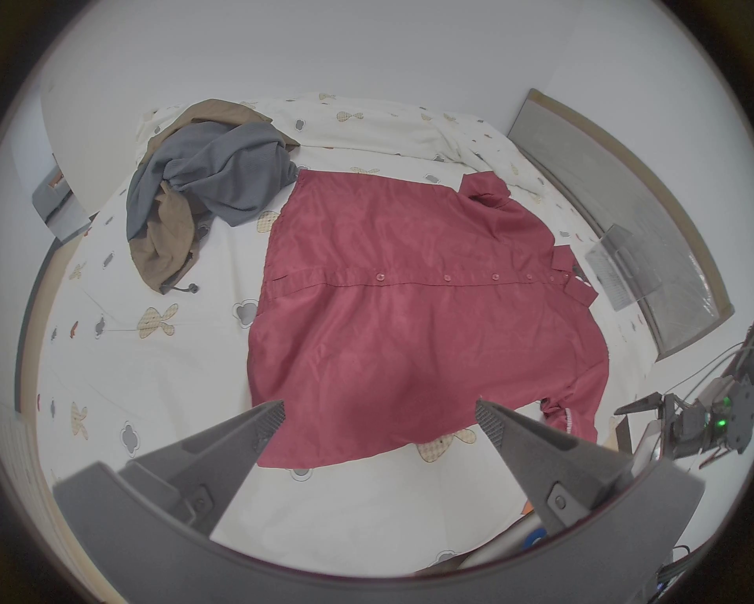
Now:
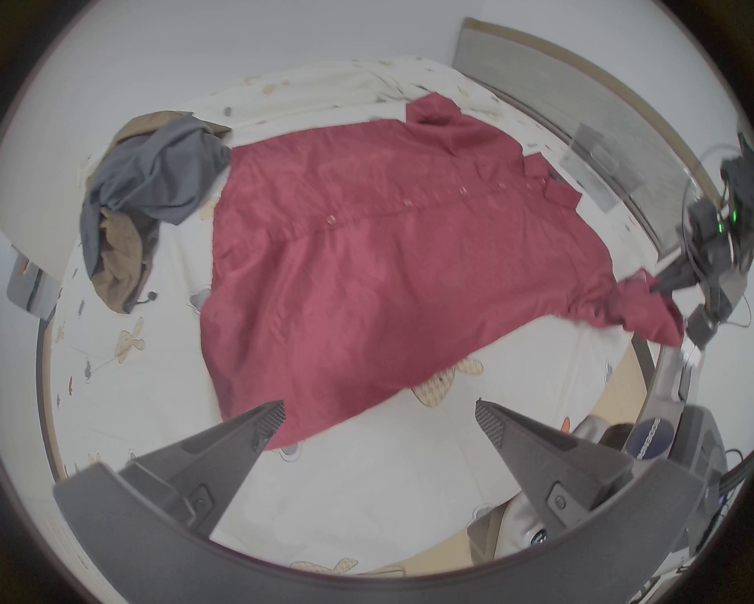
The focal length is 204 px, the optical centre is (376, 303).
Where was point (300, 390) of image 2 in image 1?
[326, 425]
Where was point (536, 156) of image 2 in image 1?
[565, 249]
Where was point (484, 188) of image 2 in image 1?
[514, 277]
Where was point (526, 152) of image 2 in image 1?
[557, 243]
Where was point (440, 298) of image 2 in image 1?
[456, 372]
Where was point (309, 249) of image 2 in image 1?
[356, 300]
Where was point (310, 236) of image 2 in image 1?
[359, 287]
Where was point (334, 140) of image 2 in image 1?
[395, 195]
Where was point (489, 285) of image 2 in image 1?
[498, 369]
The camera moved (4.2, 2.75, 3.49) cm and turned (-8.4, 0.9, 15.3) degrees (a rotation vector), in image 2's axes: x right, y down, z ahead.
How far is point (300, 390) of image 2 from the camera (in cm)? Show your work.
Same point in image 1: (326, 425)
Lens distortion: too large to triangulate
Depth by eye ~ 16.0 cm
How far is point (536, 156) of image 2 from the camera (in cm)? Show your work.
Same point in image 1: (565, 249)
Lens distortion: too large to triangulate
Depth by eye ~ 32.2 cm
